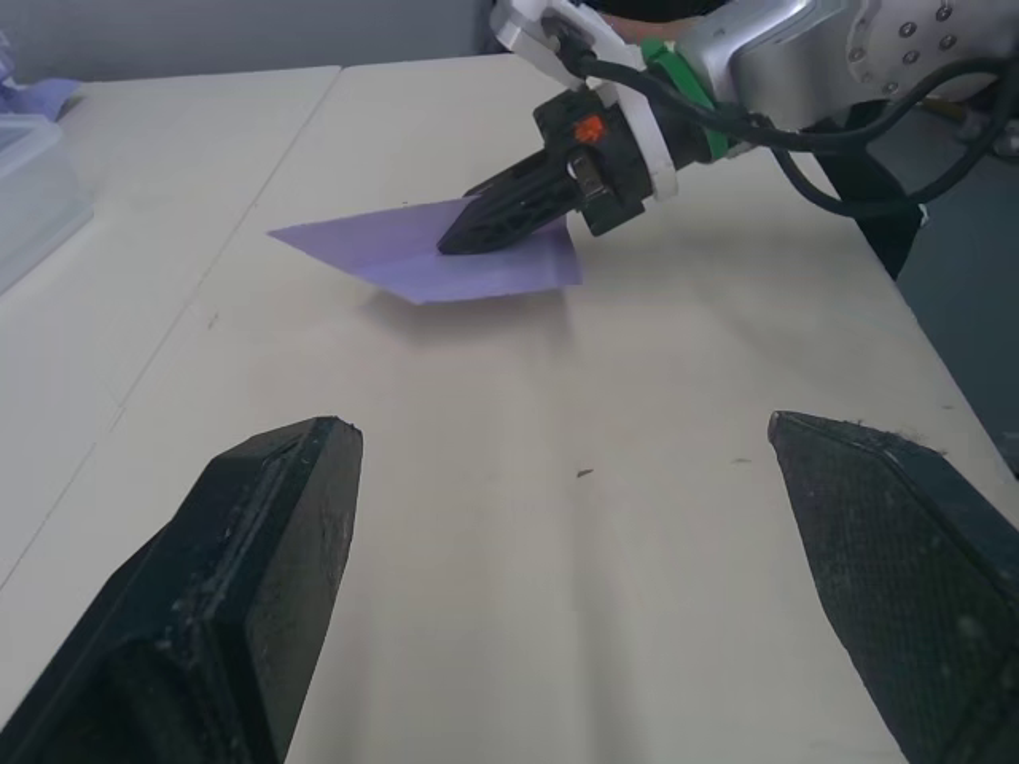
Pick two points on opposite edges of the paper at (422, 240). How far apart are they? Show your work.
True size ≈ 4.9 cm
Edges: (418, 206), (430, 303)
Apparent size = √((430 - 418)² + (303 - 206)²) = 98 px
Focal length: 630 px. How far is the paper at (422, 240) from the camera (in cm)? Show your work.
Distance = focal length × true size / apparent size = 630 × 4.9 / 98 = 31.5 cm
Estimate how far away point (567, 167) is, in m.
0.279
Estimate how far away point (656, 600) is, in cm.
20.0
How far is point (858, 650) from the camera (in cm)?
7.7
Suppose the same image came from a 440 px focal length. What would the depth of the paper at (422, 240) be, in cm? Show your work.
Distance = focal length × true size / apparent size = 440 × 4.9 / 98 = 22.0 cm
